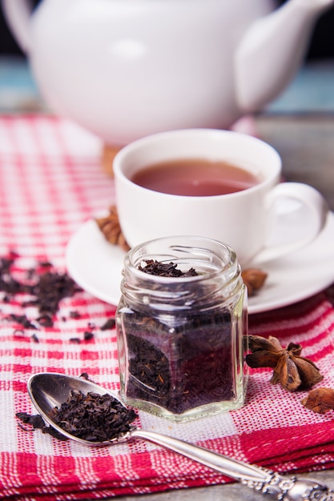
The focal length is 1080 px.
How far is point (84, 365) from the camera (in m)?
0.431
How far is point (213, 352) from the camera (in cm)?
38.3
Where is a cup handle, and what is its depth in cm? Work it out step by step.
Position in the image: (292, 219)
Opposite edges: (263, 262), (311, 186)
Size in pixels = √((311 - 263)² + (262 - 186)²) = 90 px
Real size ≈ 4.1 cm
Distance = focal length × real size / size in pixels = 1080 × 4.1 / 90 = 49.2 cm
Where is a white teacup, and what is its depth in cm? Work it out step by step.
Position in the image: (225, 214)
Opposite edges: (114, 175), (324, 218)
Size in pixels = √((324 - 114)² + (218 - 175)²) = 214 px
Real size ≈ 9.3 cm
Distance = focal length × real size / size in pixels = 1080 × 9.3 / 214 = 46.9 cm
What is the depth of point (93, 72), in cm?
56.1
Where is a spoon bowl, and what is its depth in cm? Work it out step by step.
Position in the image: (58, 394)
Opposite edges: (30, 378), (126, 438)
Size in pixels = √((126 - 30)² + (438 - 378)²) = 113 px
Real size ≈ 4.3 cm
Distance = focal length × real size / size in pixels = 1080 × 4.3 / 113 = 41.1 cm
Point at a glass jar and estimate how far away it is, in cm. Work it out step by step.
Position in the image: (182, 329)
Opposite edges: (182, 420), (183, 236)
Size in pixels = √((183 - 182)² + (420 - 236)²) = 184 px
Real size ≈ 6.6 cm
Distance = focal length × real size / size in pixels = 1080 × 6.6 / 184 = 38.7 cm
